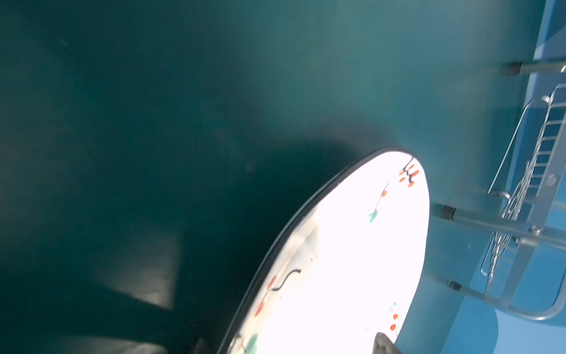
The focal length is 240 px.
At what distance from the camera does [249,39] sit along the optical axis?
81 mm

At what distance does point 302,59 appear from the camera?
0.315 ft

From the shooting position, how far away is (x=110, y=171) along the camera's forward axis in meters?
0.06

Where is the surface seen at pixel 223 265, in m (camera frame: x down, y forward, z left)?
(0.032, 0.091, 0.022)

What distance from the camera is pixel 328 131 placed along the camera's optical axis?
11.6cm

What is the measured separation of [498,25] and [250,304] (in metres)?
0.33

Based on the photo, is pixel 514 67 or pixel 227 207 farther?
pixel 514 67

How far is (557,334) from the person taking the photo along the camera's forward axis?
0.55 meters

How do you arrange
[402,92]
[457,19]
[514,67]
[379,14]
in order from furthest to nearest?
[514,67] > [457,19] > [402,92] > [379,14]

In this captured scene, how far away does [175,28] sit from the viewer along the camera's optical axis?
0.07 metres

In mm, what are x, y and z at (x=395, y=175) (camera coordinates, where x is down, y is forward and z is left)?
(0, 130, -61)

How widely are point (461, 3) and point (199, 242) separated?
0.731 ft

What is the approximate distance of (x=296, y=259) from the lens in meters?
0.10

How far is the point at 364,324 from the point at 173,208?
0.16 meters

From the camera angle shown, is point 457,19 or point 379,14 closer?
point 379,14

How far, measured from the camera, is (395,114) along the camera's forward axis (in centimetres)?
15.4

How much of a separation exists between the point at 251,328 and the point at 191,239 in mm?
34

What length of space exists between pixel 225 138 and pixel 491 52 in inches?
11.96

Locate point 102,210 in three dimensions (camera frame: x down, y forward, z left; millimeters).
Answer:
(8, 64, 46)

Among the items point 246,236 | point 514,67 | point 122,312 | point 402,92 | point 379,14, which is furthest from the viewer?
point 514,67

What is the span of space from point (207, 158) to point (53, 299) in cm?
5.1

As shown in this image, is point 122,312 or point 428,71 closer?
point 122,312

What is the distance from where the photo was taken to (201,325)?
9.0cm
